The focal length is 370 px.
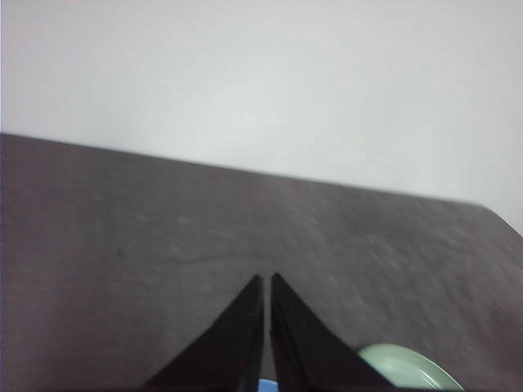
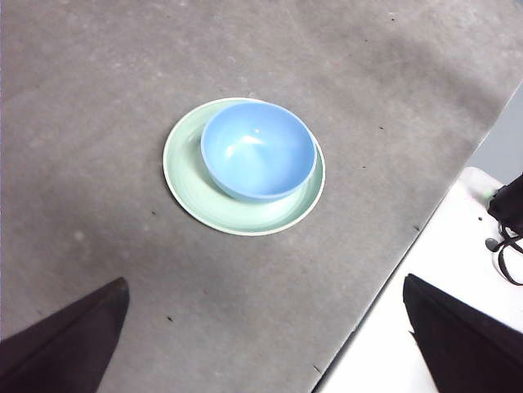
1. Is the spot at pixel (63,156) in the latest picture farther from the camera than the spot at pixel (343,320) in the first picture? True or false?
False.
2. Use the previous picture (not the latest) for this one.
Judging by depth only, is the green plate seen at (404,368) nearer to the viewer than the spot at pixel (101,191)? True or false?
True.
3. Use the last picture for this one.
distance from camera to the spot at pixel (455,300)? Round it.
About 4 in.
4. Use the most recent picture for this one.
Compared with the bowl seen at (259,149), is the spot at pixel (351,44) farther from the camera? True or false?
True.
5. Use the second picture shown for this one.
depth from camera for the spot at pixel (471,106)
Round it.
About 24 in.
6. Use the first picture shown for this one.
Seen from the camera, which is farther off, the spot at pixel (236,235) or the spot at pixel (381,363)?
The spot at pixel (236,235).
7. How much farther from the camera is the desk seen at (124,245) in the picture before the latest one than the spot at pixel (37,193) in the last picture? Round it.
5 in.
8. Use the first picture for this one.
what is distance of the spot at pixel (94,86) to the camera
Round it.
About 25 in.
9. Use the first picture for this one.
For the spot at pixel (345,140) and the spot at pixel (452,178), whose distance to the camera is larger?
The spot at pixel (452,178).
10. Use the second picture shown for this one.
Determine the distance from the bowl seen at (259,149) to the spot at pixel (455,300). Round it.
About 16 in.
